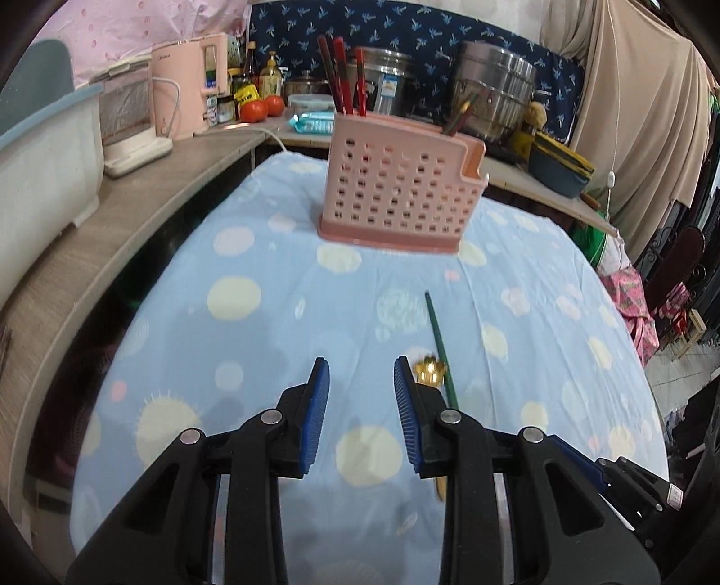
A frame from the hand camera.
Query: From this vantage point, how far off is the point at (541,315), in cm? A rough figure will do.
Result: 29
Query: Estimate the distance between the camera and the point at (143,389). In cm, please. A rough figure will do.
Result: 16
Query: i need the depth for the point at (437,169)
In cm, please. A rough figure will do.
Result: 26
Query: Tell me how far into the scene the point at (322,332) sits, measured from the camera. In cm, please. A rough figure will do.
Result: 23
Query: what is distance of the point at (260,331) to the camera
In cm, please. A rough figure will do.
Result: 22
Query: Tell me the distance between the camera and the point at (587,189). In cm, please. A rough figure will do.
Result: 90
